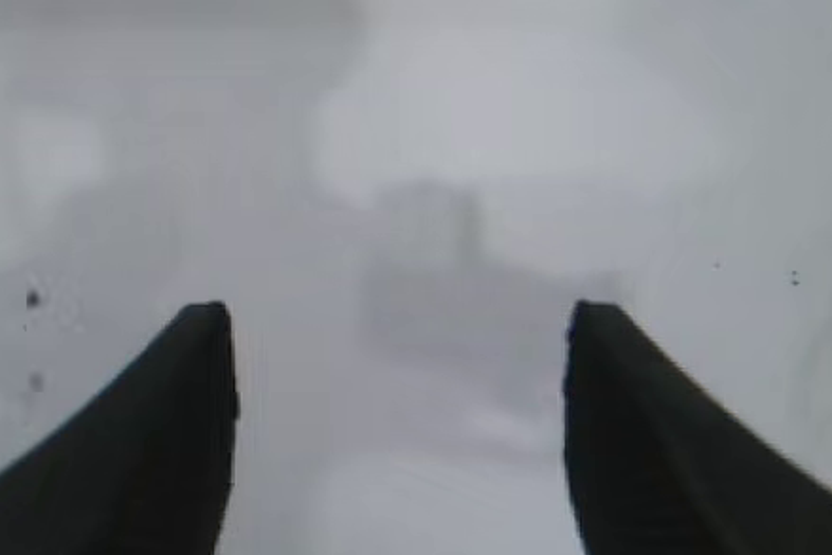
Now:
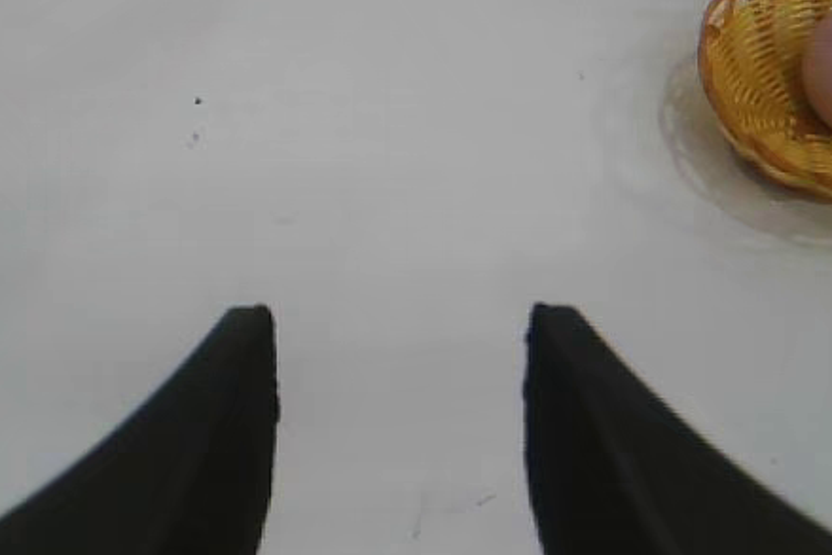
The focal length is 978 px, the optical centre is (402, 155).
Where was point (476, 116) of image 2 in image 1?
[556, 183]
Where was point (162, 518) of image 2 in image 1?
on the gripper
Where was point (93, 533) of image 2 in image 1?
on the gripper
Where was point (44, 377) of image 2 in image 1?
out of view
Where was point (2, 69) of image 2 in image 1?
out of view
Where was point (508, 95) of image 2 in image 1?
[605, 147]
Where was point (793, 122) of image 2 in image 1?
out of view
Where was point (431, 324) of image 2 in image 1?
[480, 527]
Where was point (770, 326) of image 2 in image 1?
out of view
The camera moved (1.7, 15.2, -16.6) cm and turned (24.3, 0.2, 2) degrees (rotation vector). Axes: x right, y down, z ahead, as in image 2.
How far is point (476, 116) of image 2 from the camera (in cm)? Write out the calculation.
Same point in image 1: (556, 183)
Lens distortion: small
With the camera's turn undone = (556, 183) rotated by (-24.3, -0.2, -2) degrees = (578, 624)
Parallax in y = 624 - 116 = 508 px
Pixels from centre = 624 - 155 = 469 px
Depth = (focal length * move down - pixels from centre * move ahead) / parallax = (978 * 15.2 - 469 * (-16.6)) / 508 = (14865.6 - (-7785.4)) / 508 = 22651 / 508 = 44.6 cm
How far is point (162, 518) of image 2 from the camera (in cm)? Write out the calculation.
Same point in image 1: it moves with the camera, so can't triangulate
Estimated depth ~ 7.5 cm
